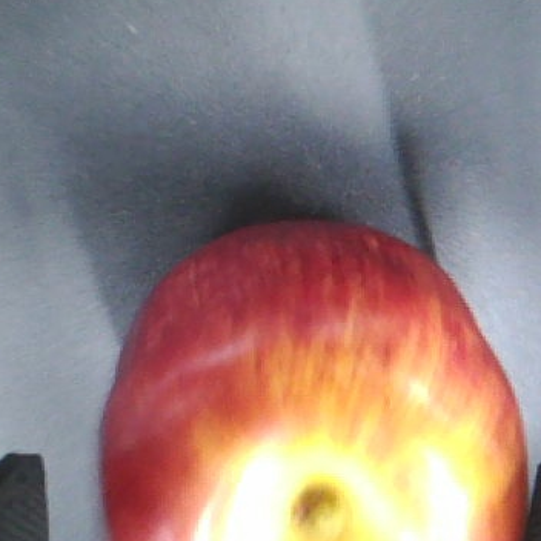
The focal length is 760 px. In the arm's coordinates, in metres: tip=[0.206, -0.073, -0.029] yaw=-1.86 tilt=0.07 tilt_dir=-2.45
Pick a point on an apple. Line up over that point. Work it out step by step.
Apple: pixel (314, 458)
Where the gripper would land: (297, 509)
Offset right in the picture ≈ 0.001 m
Offset up in the picture ≈ 0.015 m
Picture right, in the arm's axes = (cos(yaw), sin(yaw)) = (cos(-1.86), sin(-1.86)) = (-0.285, -0.958)
Picture up, in the arm's axes = (-sin(yaw), cos(yaw)) = (0.958, -0.285)
Move = offset right * picture right + offset up * picture up = 0.001 * (-0.285, -0.958) + 0.015 * (0.958, -0.285) = (0.014, -0.005) m
New position = tip + move = (0.206, -0.073) + (0.014, -0.005) = (0.220, -0.078) m
Distance to move = sqrt(0.014^2 + (-0.005)^2) = 0.015 m
Already lined up (within 0.02 m)? 0.015 < 0.02, so yes
